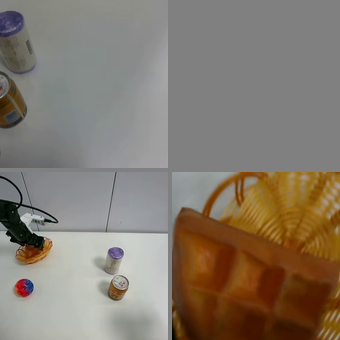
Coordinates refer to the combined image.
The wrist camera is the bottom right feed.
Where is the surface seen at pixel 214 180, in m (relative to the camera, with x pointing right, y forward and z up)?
(-0.030, 0.170, 0.054)

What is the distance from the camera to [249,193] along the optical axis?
16.7 cm

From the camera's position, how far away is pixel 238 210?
0.17 meters

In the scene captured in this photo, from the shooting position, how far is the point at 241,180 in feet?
0.55

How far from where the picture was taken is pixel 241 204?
168 mm

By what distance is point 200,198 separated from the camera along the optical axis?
17.1 centimetres

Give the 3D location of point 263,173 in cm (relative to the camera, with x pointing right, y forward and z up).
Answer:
(0.5, 16.5, 5.7)

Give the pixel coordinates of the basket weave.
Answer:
(328, 222)

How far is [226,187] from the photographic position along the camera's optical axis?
0.554ft

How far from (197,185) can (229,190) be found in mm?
23

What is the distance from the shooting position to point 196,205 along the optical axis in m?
0.17

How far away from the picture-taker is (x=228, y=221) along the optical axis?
0.17m

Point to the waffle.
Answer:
(245, 290)
